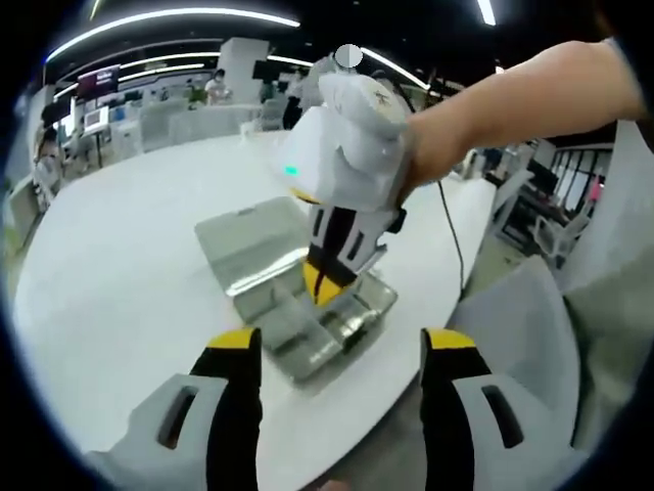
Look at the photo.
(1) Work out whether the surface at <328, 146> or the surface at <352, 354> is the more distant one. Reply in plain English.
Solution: Comparing the surface at <352, 354> and the surface at <328, 146>, the more distant object is the surface at <352, 354>.
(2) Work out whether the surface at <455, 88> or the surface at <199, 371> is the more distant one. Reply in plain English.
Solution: Comparing the surface at <199, 371> and the surface at <455, 88>, the more distant object is the surface at <455, 88>.
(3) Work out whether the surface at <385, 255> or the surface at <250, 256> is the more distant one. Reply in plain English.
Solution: Comparing the surface at <250, 256> and the surface at <385, 255>, the more distant object is the surface at <385, 255>.
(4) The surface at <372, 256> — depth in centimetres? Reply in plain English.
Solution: The estimated depth of the surface at <372, 256> from the camera is 16.9 cm.
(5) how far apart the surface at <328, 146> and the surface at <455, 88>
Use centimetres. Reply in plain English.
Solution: In the real scene, the surface at <328, 146> and the surface at <455, 88> are separated by 505.7 cm, point to point.
